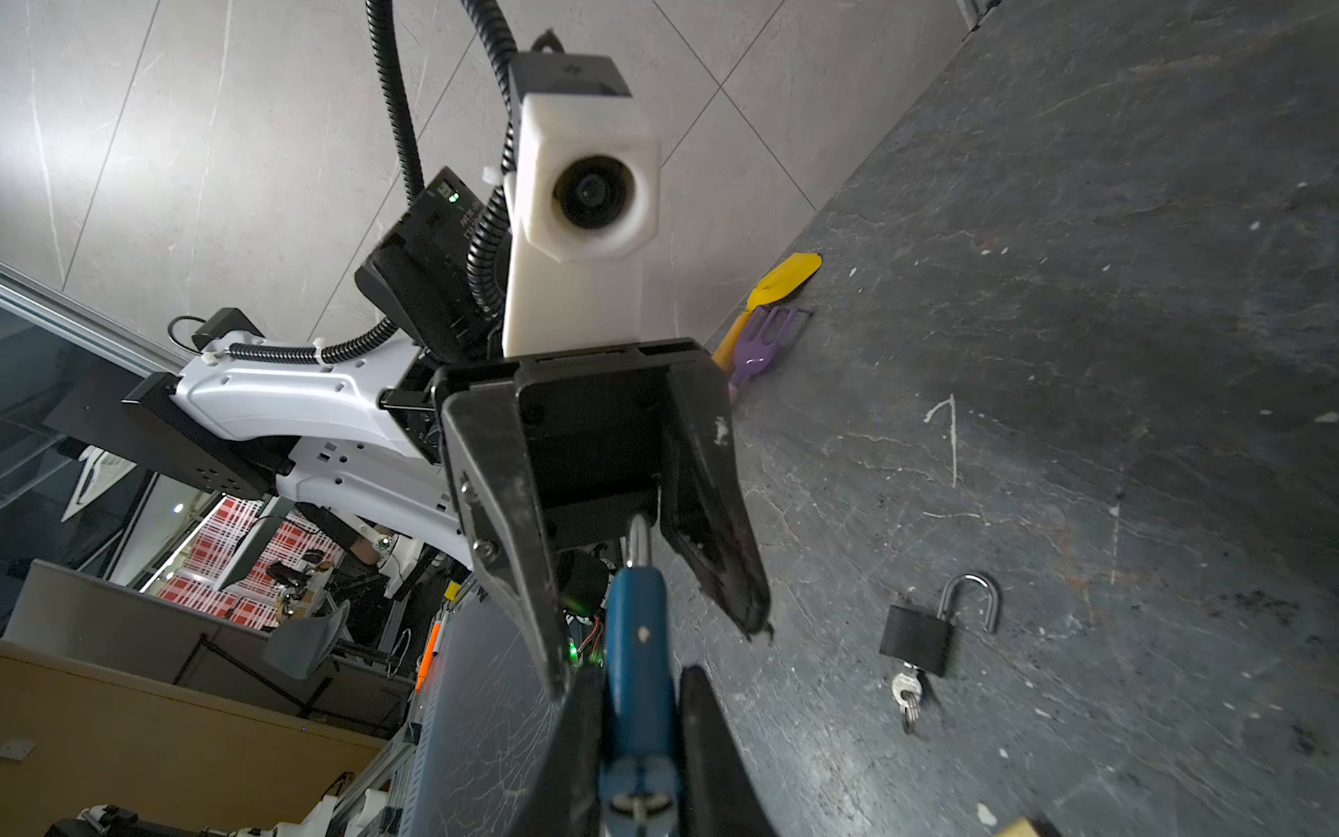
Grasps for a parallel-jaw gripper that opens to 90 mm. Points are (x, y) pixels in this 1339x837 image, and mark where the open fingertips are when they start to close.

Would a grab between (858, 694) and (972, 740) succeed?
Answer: No

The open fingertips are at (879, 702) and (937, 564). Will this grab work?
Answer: Yes

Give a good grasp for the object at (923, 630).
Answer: [[890, 594], [960, 697]]

